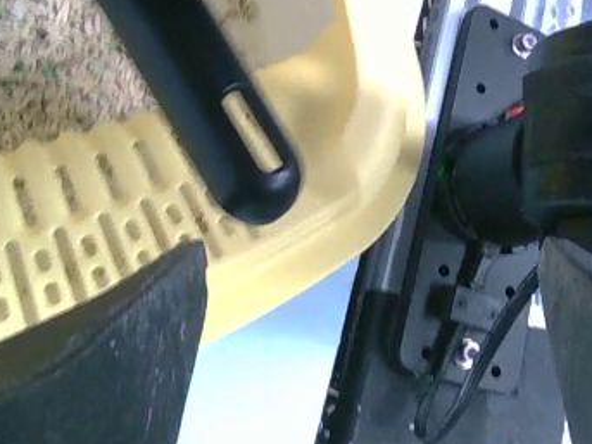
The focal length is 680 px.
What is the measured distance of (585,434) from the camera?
0.369ft

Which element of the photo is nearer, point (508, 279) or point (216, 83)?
point (216, 83)

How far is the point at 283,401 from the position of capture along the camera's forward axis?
1.013ft

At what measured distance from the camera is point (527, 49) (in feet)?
1.171

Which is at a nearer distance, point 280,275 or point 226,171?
point 226,171

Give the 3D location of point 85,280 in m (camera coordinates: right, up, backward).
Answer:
(-0.059, -0.016, -0.201)

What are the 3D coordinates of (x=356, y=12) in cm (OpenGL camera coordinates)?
(2.1, 7.1, -22.5)

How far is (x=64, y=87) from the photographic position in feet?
0.926

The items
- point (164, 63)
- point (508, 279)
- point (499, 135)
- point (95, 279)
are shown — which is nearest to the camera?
point (164, 63)

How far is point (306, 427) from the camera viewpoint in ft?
1.018

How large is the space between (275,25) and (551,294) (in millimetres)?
223

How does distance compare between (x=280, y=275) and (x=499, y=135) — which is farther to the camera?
(x=499, y=135)

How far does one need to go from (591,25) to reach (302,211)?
121 mm

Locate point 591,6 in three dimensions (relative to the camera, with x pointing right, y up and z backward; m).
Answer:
(0.181, 0.132, -0.386)

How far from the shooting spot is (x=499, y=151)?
0.964ft

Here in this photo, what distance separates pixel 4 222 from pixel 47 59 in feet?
0.331

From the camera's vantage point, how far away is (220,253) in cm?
21.2

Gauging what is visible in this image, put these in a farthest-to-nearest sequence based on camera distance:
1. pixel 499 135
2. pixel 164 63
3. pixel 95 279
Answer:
1. pixel 499 135
2. pixel 95 279
3. pixel 164 63

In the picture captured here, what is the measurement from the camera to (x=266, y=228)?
0.218 meters

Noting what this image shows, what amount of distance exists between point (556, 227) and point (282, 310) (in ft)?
0.424

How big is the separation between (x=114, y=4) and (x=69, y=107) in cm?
14.8

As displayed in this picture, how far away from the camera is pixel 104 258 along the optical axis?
204 millimetres

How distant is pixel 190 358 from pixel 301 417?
180 mm
